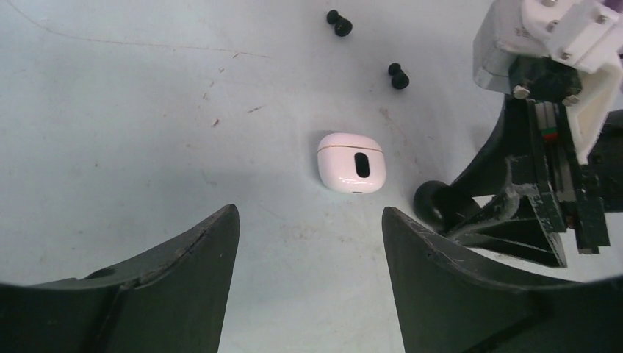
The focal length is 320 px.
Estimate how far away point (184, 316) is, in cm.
9.2
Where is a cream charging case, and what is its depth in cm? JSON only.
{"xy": [351, 161], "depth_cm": 22.1}
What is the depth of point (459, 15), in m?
0.43
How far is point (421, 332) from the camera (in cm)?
9.7
